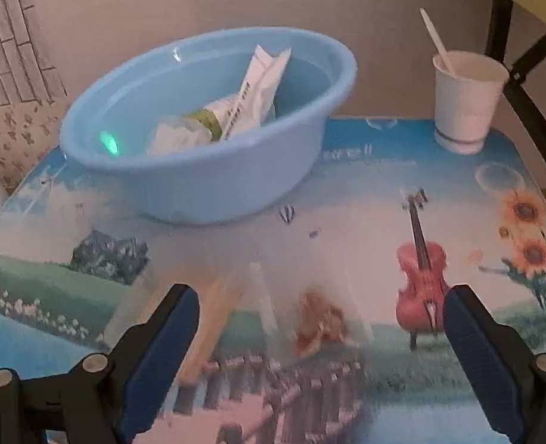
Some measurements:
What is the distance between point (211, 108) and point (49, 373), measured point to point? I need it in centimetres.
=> 27.0 centimetres
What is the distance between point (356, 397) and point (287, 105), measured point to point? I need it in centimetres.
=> 27.9 centimetres
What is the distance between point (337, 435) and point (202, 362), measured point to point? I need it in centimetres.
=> 9.0 centimetres
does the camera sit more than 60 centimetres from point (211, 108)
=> No
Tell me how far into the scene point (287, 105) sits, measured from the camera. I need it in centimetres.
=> 35.8 centimetres
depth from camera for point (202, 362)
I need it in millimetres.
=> 211 millimetres
